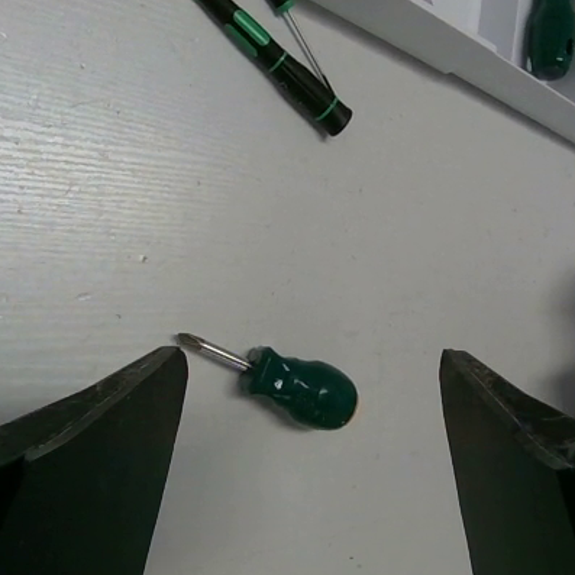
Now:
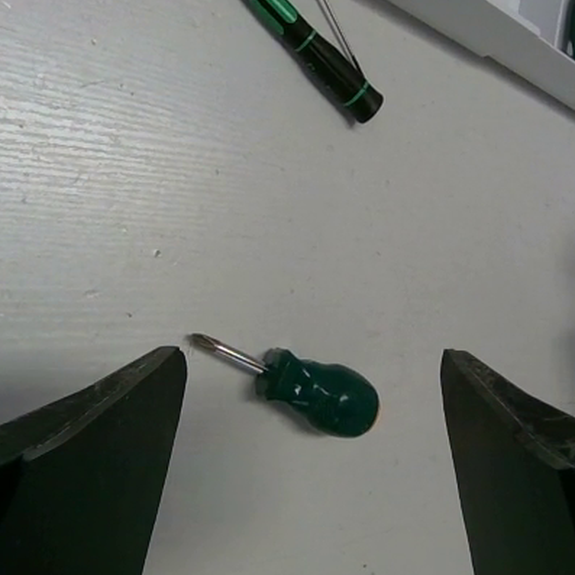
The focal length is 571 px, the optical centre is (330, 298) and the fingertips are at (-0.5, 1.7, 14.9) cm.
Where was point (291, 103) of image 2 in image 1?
[267, 119]
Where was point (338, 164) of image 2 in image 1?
[312, 174]
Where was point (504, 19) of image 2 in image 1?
[463, 39]
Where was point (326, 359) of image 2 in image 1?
[307, 356]
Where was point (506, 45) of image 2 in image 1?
[467, 62]
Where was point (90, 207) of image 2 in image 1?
[81, 217]
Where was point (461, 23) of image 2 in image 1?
[423, 43]
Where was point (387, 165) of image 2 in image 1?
[359, 175]
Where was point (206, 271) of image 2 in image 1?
[191, 275]
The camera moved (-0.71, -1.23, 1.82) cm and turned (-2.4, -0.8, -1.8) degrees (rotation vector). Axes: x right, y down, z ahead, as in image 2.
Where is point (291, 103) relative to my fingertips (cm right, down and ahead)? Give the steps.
In image 1: (267, 119)
Lens distortion: small
Without the rotation = (267, 119) rotated by (2.4, 0.8, 1.8) degrees = (280, 91)
Disparity in y = 91 − 103 = -12 px
Pixels from centre = 91 − 298 = -207 px
Depth = (focal length × move down − pixels from centre × move ahead) ÷ disparity = (571 × (-1.23) − (-207) × 1.82) ÷ (-12) = (-702.33 − (-376.74)) ÷ (-12) = -325.59 ÷ (-12) = 27.1 cm
Right of the camera = (x − centre x) × depth ÷ focal length = (291 − 330) × 27.1 ÷ 571 = -1.9 cm
Down from the camera = (y − centre y) × depth ÷ focal length = (103 − 298) × 27.1 ÷ 571 = -9.3 cm
Offset = (right, down, depth) − fingertips = (-1.9, -9.3, 27.1) − (-0.5, 1.7, 14.9) = (-1.4, -11.0, 12.2) cm
Between the fingers? no
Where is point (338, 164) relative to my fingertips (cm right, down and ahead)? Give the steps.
In image 1: (312, 174)
Lens distortion: small, but the point shifts too little to triangulate reliably
Estimated depth ≈ 29.2 cm
Right of the camera = (x − centre x) × depth ÷ focal length = (338 − 330) × 29.2 ÷ 571 = 0.4 cm
Down from the camera = (y − centre y) × depth ÷ focal length = (164 − 298) × 29.2 ÷ 571 = -6.9 cm
Offset = (right, down, depth) − fingertips = (0.4, -6.9, 29.2) − (-0.5, 1.7, 14.9) = (0.9, -8.6, 14.3) cm
Between the fingers? no
